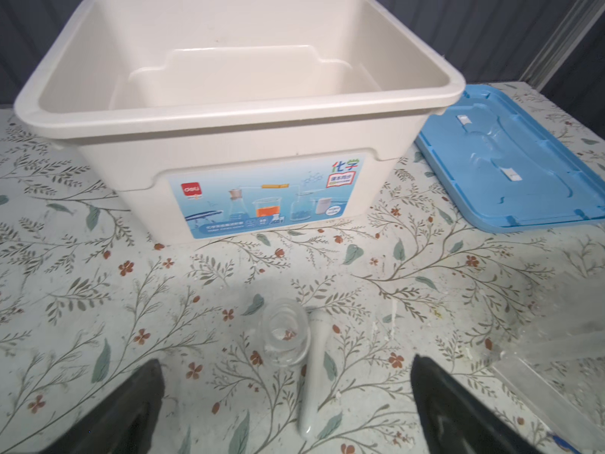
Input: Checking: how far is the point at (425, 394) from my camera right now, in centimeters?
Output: 8.8 cm.
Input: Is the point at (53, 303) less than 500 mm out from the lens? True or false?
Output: True.
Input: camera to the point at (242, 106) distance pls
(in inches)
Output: 6.6 in.
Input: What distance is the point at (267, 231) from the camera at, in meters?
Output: 0.322 m.
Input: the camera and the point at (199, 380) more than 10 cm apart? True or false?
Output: True.
